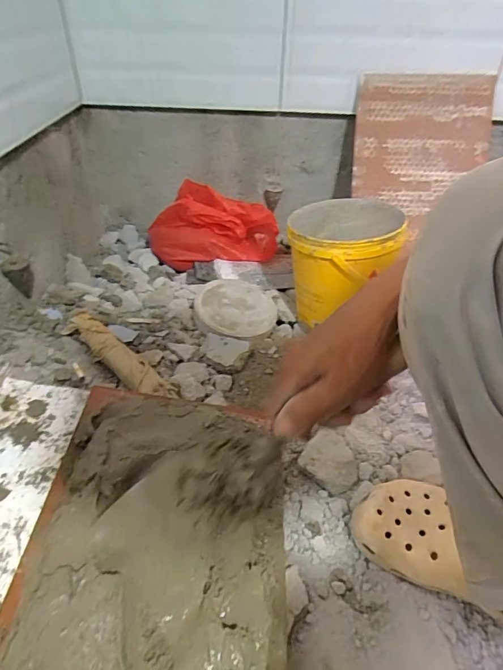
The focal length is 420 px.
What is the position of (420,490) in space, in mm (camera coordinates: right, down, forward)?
(199, 183, 491)

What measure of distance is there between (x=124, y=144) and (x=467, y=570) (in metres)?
0.978

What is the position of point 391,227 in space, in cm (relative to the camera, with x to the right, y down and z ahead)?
(26.1, -20.2, 78.1)

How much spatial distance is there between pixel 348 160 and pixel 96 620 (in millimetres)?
925

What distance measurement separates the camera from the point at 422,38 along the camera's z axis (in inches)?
31.02

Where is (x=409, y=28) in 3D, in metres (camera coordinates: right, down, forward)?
(0.291, -0.566, 0.770)

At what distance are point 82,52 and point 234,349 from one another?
67.9 cm

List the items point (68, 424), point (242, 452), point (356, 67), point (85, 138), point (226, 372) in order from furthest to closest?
point (85, 138) > point (356, 67) > point (226, 372) > point (68, 424) > point (242, 452)

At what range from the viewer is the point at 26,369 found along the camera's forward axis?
56.7 cm

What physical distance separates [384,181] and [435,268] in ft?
2.280

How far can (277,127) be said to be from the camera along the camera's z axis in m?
0.902

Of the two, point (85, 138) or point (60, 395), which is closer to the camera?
point (60, 395)

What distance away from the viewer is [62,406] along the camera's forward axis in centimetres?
52.5

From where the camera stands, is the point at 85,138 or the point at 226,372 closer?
the point at 226,372

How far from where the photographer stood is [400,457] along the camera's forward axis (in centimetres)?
57.3

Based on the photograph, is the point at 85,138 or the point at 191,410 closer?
the point at 191,410

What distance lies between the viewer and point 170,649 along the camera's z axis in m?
0.351

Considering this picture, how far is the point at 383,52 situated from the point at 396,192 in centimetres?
25.9

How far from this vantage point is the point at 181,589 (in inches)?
15.07

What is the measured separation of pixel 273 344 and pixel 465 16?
0.695 meters

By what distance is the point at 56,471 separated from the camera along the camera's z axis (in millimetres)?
461

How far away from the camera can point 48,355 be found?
1.998 ft

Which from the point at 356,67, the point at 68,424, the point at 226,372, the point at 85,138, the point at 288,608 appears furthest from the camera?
the point at 85,138
